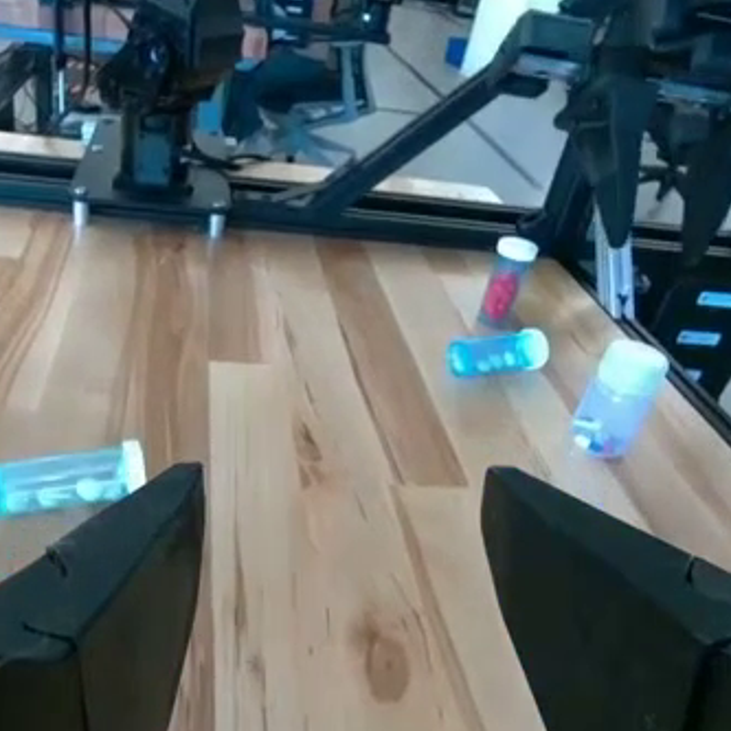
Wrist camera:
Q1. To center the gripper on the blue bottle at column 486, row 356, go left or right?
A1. For the blue bottle at column 486, row 356, it's right.

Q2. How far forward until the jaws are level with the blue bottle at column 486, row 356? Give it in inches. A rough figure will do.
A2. 13 in ahead.

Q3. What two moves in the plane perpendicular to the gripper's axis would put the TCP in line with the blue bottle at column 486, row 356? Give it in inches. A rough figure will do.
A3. It's 4 in to the right and 3 in down.

